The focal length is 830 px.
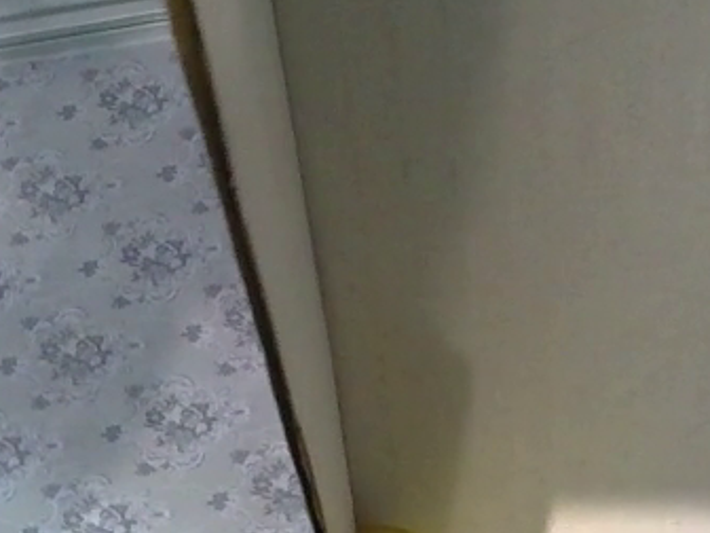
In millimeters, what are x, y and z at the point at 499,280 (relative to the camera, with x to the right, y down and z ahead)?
(14, 1, 80)

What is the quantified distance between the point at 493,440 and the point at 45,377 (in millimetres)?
533

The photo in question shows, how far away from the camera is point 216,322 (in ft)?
1.90

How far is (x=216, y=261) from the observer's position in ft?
1.92

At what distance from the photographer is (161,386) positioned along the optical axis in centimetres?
57.0

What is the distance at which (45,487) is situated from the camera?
0.56 metres

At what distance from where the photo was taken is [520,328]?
3.26 inches

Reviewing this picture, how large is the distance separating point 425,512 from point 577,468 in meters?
0.02

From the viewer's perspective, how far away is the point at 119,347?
22.56 inches

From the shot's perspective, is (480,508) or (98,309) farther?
(98,309)

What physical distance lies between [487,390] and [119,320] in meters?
0.52

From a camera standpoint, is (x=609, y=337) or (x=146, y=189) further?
(x=146, y=189)

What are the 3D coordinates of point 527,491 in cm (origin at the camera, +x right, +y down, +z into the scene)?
(1.9, 2.5, 9.3)

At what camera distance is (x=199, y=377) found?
0.57 metres

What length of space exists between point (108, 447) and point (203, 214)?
0.17 m

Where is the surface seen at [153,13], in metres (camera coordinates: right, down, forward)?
(-0.146, -0.183, 0.595)

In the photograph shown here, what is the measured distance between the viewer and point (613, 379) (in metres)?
0.09

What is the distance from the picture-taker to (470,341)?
8.3 cm

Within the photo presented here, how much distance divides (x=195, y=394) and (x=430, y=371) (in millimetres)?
507

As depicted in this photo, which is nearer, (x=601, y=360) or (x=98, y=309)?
(x=601, y=360)

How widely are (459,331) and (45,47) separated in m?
0.59
